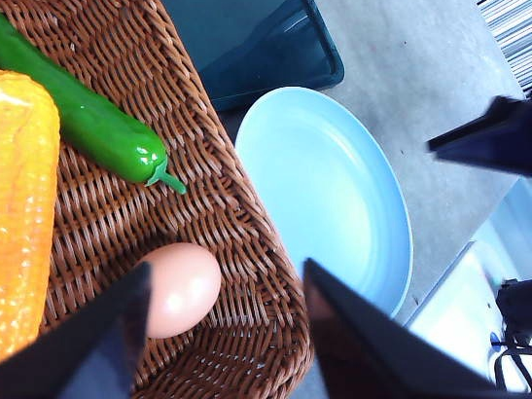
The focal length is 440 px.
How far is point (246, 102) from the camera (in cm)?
36.5
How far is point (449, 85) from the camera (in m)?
0.640
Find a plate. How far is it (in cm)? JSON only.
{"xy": [321, 174], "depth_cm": 39.5}
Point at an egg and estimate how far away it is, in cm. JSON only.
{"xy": [185, 270], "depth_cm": 22.6}
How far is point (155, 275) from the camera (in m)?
0.217
